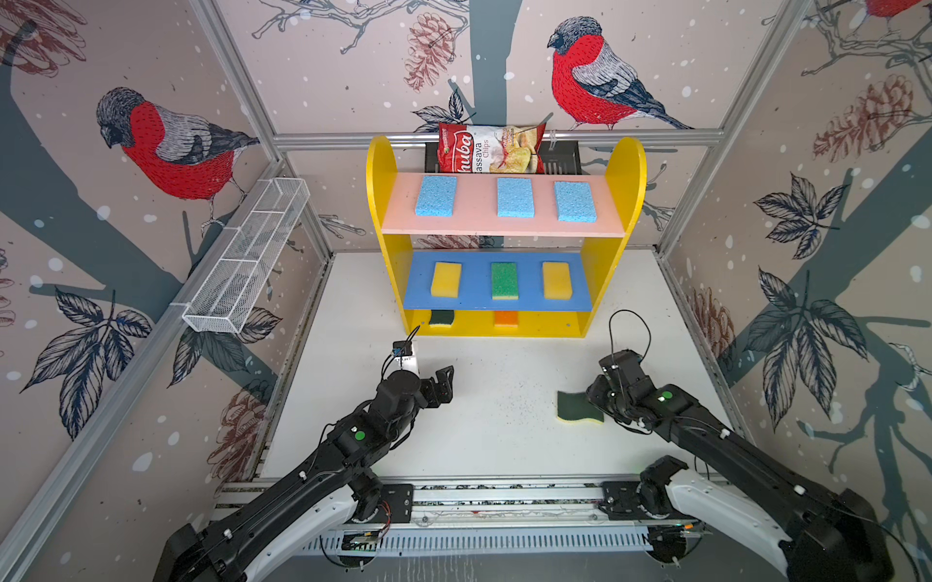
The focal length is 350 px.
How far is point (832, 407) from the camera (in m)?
0.67
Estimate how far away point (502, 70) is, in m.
0.85
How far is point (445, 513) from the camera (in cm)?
73.7
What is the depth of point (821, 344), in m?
0.68
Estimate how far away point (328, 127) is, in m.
0.94
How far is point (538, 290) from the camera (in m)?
0.94
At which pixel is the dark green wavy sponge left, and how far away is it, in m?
(438, 316), 1.027 m
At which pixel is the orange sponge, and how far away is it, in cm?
(503, 318), 102.5 cm
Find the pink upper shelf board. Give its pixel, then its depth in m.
(475, 213), 0.740 m
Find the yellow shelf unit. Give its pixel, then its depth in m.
(477, 255), 1.271 m
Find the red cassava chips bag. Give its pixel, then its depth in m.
(462, 148), 0.881 m
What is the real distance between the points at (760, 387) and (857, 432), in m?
0.22
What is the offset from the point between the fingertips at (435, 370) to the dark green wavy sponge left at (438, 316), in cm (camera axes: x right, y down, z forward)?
-1.8, -10.1, 21.9
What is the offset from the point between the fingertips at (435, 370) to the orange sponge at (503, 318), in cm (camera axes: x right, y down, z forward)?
17.1, -9.4, 21.8
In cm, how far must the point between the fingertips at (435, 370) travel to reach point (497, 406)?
19.8
